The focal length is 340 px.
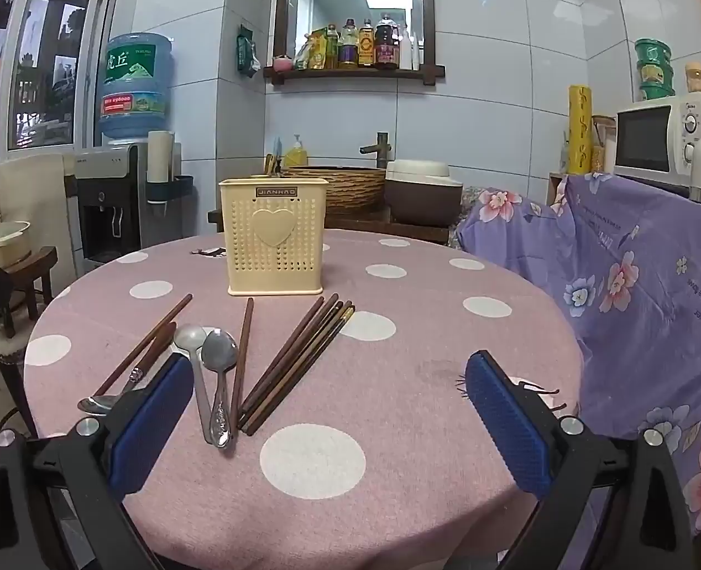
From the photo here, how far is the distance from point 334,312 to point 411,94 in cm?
118.4

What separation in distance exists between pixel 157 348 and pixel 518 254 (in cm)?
87.8

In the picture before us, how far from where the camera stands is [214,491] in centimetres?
17.1

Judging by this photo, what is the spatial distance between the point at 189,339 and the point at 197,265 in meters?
0.260

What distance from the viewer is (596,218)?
0.838 metres

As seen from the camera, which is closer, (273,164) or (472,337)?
(472,337)

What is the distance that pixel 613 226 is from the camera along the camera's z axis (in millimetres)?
734

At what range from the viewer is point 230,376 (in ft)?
0.938

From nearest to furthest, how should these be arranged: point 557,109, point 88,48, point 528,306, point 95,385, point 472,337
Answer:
point 95,385
point 472,337
point 528,306
point 88,48
point 557,109

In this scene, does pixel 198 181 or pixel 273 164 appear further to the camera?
pixel 273 164

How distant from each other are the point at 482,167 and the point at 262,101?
3.275 ft

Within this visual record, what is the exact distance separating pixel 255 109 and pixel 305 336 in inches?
49.61

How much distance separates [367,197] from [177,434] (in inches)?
37.73

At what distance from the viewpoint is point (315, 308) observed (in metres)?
0.425

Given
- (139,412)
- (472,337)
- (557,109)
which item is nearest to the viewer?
(139,412)

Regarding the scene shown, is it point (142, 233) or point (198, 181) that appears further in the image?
point (198, 181)

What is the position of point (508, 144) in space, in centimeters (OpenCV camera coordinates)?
(67.0, -56.8, 122.5)

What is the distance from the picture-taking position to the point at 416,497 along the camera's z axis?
0.180 metres

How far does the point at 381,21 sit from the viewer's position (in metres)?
1.052

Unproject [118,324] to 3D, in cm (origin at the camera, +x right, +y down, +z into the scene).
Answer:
(-28.1, 5.3, 34.4)

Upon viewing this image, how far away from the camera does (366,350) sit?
0.345m

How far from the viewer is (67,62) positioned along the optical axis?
722mm

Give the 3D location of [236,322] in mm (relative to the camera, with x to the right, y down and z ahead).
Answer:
(-133, 46, 382)
